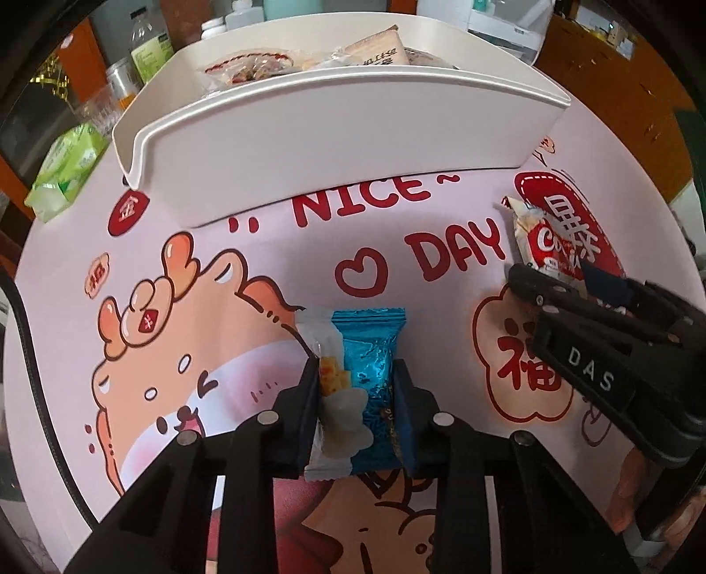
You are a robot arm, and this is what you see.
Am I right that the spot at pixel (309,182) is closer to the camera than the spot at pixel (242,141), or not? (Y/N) N
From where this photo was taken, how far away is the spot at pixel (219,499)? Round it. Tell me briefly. I'd say 10 centimetres.
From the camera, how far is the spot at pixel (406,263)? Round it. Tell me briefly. That's 15 centimetres.
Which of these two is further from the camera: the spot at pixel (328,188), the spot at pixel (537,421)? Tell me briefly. It would be the spot at pixel (328,188).
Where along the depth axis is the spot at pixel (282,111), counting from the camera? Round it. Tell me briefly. The camera is 10 centimetres from the spot at pixel (282,111).
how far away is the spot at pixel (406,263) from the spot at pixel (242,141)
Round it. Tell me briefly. It comes to 11 centimetres.
